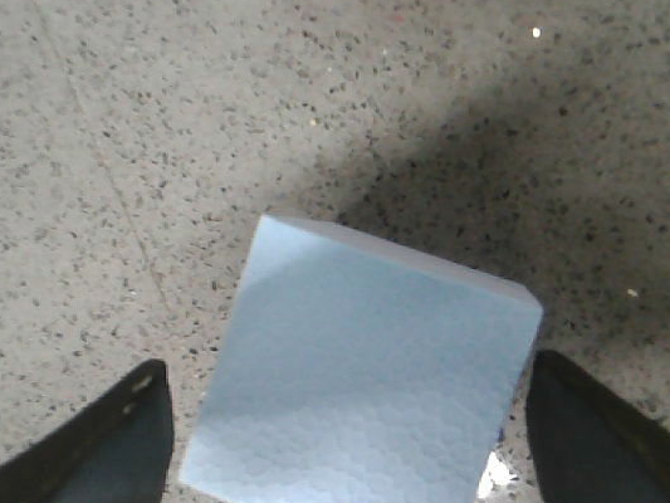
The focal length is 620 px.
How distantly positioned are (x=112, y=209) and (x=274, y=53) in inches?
2.91

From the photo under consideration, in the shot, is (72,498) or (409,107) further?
(409,107)

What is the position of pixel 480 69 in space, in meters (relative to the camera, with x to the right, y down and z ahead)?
(0.042, -0.053, 0.178)

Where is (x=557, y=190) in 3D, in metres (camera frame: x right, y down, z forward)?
(0.062, -0.017, 0.172)

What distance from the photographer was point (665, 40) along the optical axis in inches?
6.51

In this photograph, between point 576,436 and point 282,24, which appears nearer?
point 576,436

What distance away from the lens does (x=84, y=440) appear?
8.6 cm

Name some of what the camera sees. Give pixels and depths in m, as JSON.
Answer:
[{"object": "blue block", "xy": [360, 418], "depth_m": 0.125}, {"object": "speckled counter", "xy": [141, 135], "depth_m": 0.204}]

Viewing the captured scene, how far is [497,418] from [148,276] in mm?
127

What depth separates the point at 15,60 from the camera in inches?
8.51

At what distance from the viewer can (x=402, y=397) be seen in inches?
4.82

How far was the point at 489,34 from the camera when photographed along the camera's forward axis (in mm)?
177

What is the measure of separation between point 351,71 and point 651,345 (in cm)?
11.5

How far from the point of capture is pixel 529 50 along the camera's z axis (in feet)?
0.57

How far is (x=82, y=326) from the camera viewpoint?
0.687 ft

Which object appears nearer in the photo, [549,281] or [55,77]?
[549,281]

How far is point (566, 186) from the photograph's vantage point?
0.17 metres

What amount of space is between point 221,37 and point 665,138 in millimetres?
135
